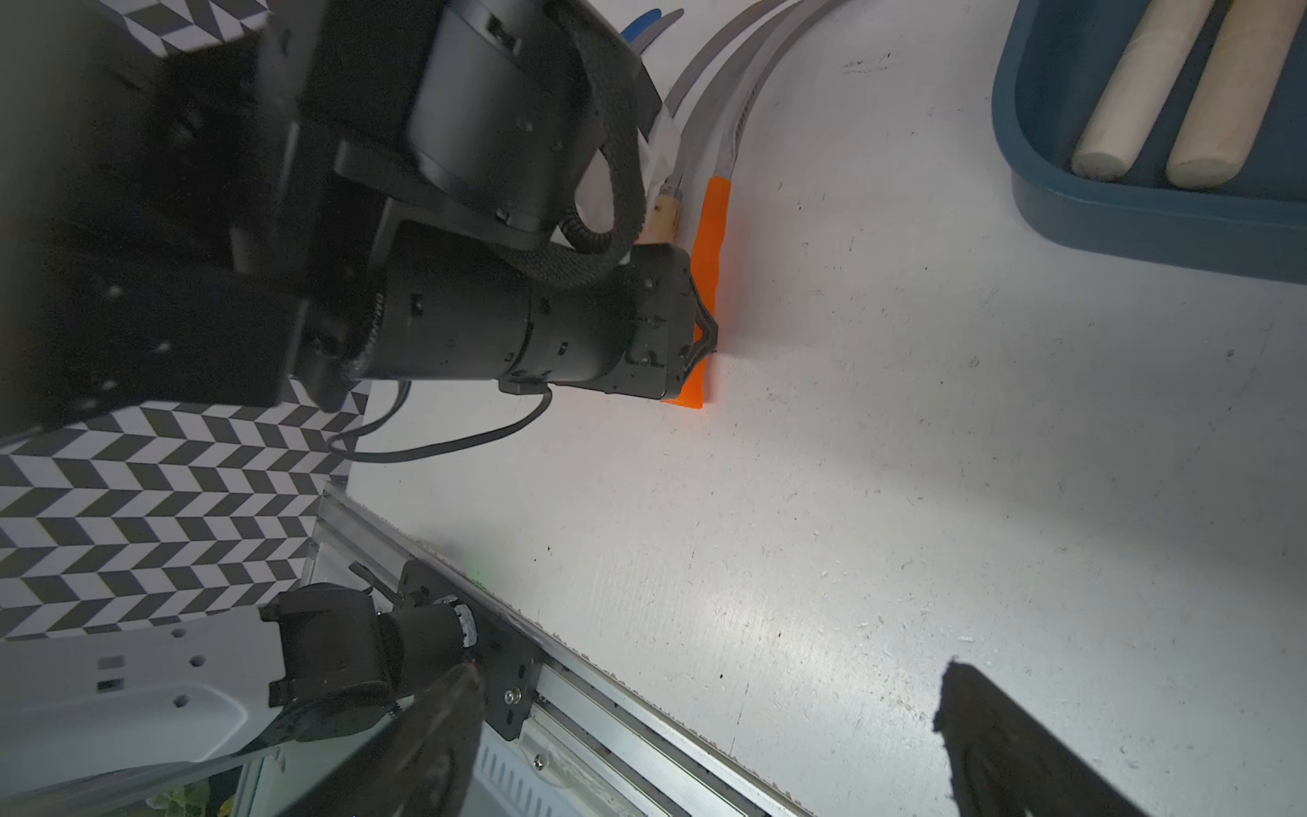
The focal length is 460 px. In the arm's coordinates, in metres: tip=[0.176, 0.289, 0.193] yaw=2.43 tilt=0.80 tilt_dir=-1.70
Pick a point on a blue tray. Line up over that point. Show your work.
Blue tray: pixel (1069, 38)
Spot straight below the gripper: (849, 572)
Gap right in the image ≈ 0.123 m
Gap up in the image ≈ 0.250 m
Image right, in the arm's axes = (cos(yaw), sin(yaw)) = (cos(2.43), sin(2.43)) = (-0.757, 0.653)
Image up, in the arm's axes = (-sin(yaw), cos(yaw)) = (-0.653, -0.757)
Move = gap right × image right + gap up × image up = 0.123 × (-0.757, 0.653) + 0.250 × (-0.653, -0.757) = (-0.256, -0.109) m
Target = tip + move = (0.176, 0.289) + (-0.256, -0.109) = (-0.080, 0.180) m
Length of the move = √((-0.256)² + (-0.109)²) = 0.278 m
Lined up before moving (within 0.02 m)? 0.278 ≥ 0.02, so no
